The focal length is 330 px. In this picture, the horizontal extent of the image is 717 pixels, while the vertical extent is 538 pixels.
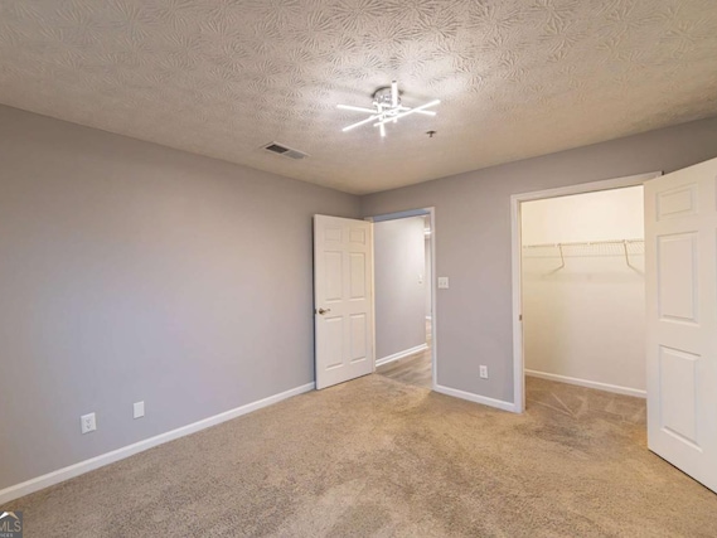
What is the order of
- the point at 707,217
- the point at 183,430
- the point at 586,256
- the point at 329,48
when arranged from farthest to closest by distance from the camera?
the point at 586,256 → the point at 183,430 → the point at 707,217 → the point at 329,48

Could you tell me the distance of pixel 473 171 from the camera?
11.3 feet

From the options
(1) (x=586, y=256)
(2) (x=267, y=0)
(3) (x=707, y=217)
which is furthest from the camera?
(1) (x=586, y=256)

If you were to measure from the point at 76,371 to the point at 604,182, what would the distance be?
13.7ft

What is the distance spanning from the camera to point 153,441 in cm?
253

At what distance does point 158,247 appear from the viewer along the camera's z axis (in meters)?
2.59

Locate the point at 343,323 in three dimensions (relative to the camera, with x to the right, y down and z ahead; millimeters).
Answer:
(-194, 665, 4046)

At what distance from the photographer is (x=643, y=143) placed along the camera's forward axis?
2.61 meters

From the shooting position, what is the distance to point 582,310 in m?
3.92

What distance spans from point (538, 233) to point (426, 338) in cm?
294

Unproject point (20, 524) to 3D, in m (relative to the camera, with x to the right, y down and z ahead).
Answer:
(-1.84, 1.39, 1.72)

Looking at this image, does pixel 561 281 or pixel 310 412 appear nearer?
pixel 310 412

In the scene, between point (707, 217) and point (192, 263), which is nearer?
point (707, 217)

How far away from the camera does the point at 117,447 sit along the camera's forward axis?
2347 mm

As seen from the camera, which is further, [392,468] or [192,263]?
[192,263]

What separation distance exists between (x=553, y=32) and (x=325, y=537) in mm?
2599

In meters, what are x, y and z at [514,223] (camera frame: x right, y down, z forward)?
(1.47, -0.43, 3.19)

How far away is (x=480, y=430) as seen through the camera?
2.80 metres

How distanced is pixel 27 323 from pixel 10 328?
75 millimetres

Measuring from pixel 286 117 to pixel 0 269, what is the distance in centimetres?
198

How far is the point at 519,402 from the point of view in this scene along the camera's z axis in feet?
10.3

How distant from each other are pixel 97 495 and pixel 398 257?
432cm

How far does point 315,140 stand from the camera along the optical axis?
2597mm
